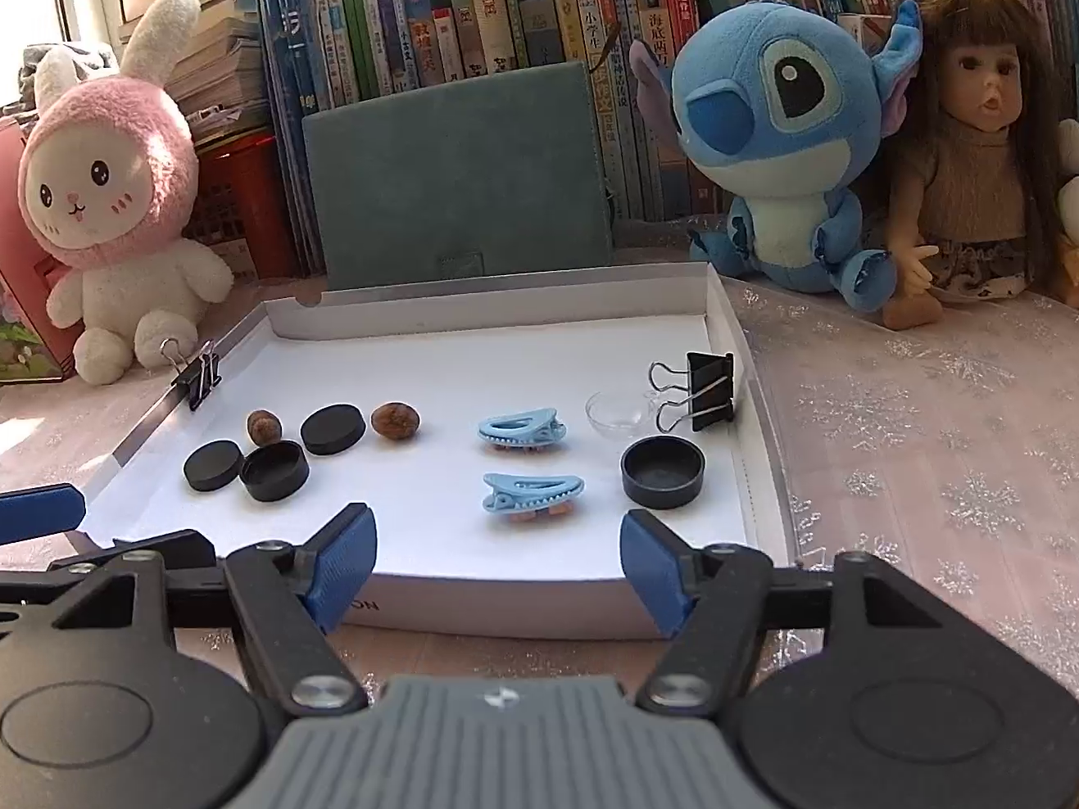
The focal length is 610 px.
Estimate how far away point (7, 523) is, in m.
0.153
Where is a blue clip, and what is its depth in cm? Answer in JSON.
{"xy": [536, 429], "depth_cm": 26.5}
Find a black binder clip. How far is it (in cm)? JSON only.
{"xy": [709, 392], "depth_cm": 25.9}
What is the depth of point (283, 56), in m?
0.437
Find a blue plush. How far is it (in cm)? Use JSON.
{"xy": [772, 101], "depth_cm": 28.7}
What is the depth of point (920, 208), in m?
0.327
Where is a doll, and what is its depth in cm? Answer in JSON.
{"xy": [972, 230], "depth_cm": 31.4}
